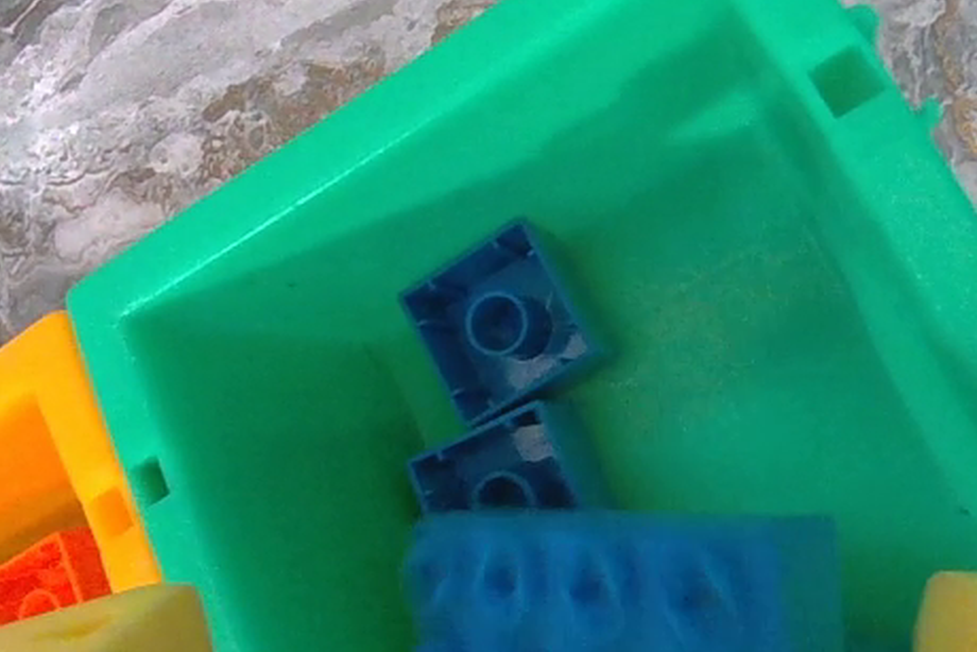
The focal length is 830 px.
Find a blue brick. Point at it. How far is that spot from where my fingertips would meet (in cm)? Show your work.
Where the fingertips would meet: at (564, 620), depth ≈ 9.3 cm
Blue brick: at (532, 459), depth ≈ 16.3 cm
Ahead = object depth - fingertip depth = 16.3 - 9.3 = 7.0 cm
Right of the fingertips ≈ -0.6 cm
Down from the fingertips ≈ -0.5 cm
Total distance = √(ahead² + right² + down²) = √(7.0² + (-0.6)² + (-0.5)²) = 7.0 cm
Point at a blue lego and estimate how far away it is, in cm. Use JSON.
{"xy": [498, 321], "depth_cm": 17.0}
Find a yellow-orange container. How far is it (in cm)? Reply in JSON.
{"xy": [3, 464], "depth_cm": 15.5}
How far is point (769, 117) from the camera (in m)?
0.15
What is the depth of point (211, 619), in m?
0.12
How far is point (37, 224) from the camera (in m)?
0.24
